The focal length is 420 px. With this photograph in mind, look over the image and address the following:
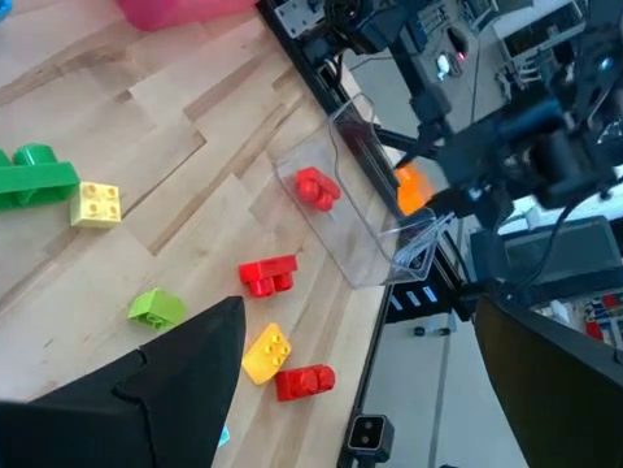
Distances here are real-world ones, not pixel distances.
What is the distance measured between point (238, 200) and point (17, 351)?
26.4 cm

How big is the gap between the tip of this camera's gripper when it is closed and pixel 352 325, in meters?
0.503

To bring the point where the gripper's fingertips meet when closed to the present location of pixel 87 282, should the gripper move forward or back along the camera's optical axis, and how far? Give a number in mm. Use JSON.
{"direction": "forward", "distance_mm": 228}

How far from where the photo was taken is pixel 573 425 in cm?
7.0

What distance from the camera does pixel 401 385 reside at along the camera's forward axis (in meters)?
2.222

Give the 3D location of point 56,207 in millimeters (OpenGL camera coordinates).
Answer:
(-200, 21, -336)

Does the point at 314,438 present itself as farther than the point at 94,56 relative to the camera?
Yes

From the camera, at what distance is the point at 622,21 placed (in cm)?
39.3

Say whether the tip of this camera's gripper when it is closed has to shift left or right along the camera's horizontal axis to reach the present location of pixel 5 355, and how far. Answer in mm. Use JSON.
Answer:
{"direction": "left", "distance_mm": 217}

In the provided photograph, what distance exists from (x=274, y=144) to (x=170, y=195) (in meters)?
0.200

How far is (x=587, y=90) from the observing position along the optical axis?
15.66 inches

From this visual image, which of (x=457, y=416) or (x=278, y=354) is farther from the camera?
(x=457, y=416)

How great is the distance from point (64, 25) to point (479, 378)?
3.271 metres

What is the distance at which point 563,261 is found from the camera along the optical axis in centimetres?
258.8

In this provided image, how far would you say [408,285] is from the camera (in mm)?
893

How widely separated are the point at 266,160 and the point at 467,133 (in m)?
0.253

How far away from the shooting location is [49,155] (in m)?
0.320

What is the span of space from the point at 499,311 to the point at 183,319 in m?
0.345

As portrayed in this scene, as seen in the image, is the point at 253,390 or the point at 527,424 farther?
the point at 253,390

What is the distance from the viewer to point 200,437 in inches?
3.08

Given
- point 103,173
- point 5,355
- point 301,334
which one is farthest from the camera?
point 301,334

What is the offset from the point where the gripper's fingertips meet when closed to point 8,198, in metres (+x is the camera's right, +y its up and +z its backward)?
(-0.226, 0.045, -0.191)

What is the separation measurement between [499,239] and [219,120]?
2.534 meters

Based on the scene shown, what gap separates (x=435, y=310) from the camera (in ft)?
2.975

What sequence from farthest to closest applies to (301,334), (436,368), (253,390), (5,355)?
(436,368), (301,334), (253,390), (5,355)

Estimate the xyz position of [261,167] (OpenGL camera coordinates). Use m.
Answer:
(-0.064, 0.086, -0.545)

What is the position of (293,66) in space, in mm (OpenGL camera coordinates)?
(-28, 270, -685)
